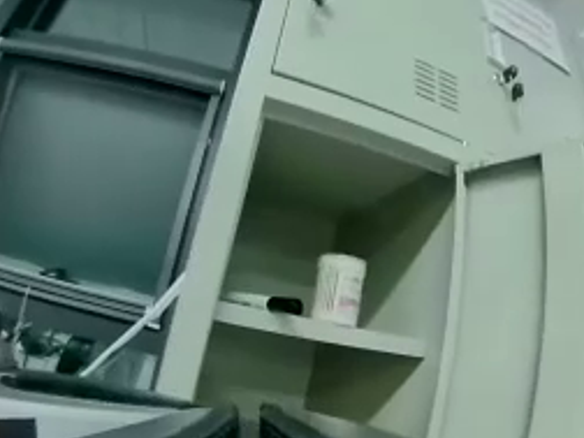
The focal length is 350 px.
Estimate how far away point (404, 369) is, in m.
0.41
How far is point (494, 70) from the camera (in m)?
0.43
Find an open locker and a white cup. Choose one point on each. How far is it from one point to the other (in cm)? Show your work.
Open locker: at (242, 256), depth ≈ 72.0 cm
White cup: at (339, 288), depth ≈ 37.2 cm
Difference in the image plane ≈ 11.0 cm
Depth difference = 72.0 − 37.2 = 34.8 cm
Distance = √(difference in the image plane² + depth difference²) = √(11.0² + 34.8²) = 36.5 cm
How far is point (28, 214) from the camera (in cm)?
109.4
